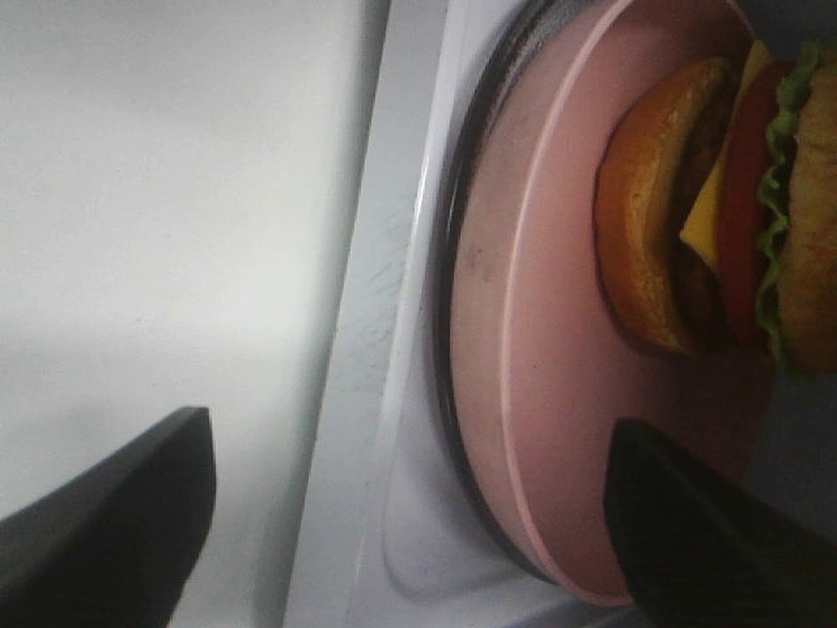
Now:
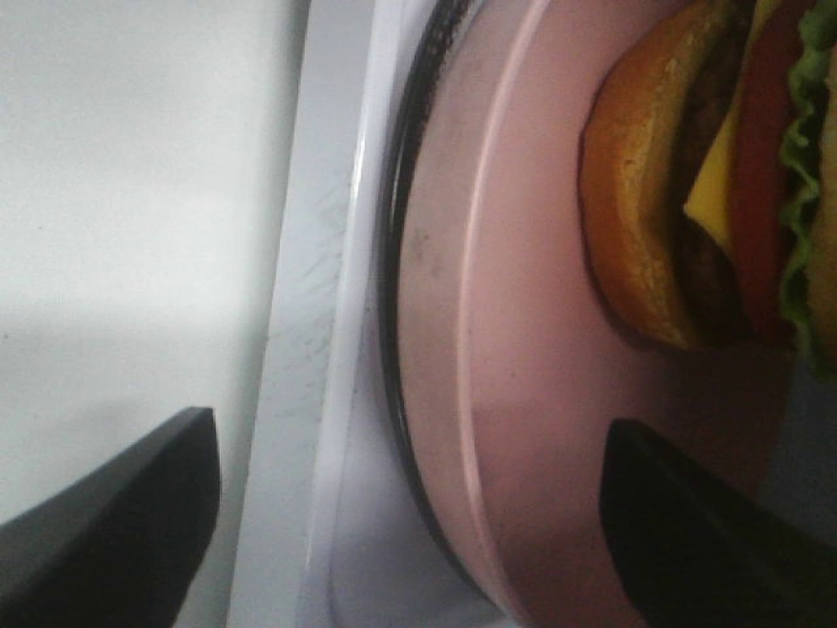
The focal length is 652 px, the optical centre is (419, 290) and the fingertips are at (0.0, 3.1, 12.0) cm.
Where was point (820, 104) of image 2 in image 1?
[790, 155]
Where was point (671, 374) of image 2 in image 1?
[669, 376]
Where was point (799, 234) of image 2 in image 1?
[772, 259]
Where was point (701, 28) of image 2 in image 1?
[699, 85]
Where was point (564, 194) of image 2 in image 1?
[583, 221]
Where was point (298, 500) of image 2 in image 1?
[360, 457]
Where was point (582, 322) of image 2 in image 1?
[592, 329]
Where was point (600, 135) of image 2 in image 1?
[613, 173]
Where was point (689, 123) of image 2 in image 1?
[687, 165]
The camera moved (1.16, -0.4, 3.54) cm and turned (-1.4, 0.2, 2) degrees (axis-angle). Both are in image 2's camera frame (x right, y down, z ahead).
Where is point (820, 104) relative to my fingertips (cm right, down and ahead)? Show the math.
Same point in image 1: (790, 155)
Lens distortion: small
Corrected for the turn = (790, 155) rotated by (1.4, -0.2, -2) degrees = (784, 126)
Disparity in x = 784 − 820 = -36 px
Pixels from centre = 784 − 419 = 365 px
Depth = (focal length × move right − pixels from centre × move ahead) ÷ disparity = (652 × 1.16 − 365 × 3.54) ÷ (-36) = (756.32 − 1292.1) ÷ (-36) = -535.78 ÷ (-36) = 14.9 cm
Right of the camera = (x − centre x) × depth ÷ focal length = (820 − 419) × 14.9 ÷ 652 = 9.2 cm
Down from the camera = (y − centre y) × depth ÷ focal length = (104 − 290) × 14.9 ÷ 652 = -4.3 cm
Offset = (right, down, depth) − fingertips = (9.2, -4.3, 14.9) − (0.0, 3.1, 12.0) = (9.2, -7.4, 2.9) cm
Would the fingertips close on that exact spot? no
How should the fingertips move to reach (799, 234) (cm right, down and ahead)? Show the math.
Same point in image 1: (772, 259)
Lens distortion: small
Corrected for the turn = (772, 259) rotated by (1.4, -0.2, -2) degrees = (768, 231)
Disparity in x = 768 − 799 = -31 px
Pixels from centre = 768 − 419 = 349 px
Depth = (focal length × move right − pixels from centre × move ahead) ÷ disparity = (652 × 1.16 − 349 × 3.54) ÷ (-31) = (756.32 − 1235.46) ÷ (-31) = -479.14 ÷ (-31) = 15.5 cm
Right of the camera = (x − centre x) × depth ÷ focal length = (799 − 419) × 15.5 ÷ 652 = 9.0 cm
Down from the camera = (y − centre y) × depth ÷ focal length = (234 − 290) × 15.5 ÷ 652 = -1.3 cm
Offset = (right, down, depth) − fingertips = (9.0, -1.3, 15.5) − (0.0, 3.1, 12.0) = (9.0, -4.4, 3.5) cm
Would the fingertips close on that exact spot? no
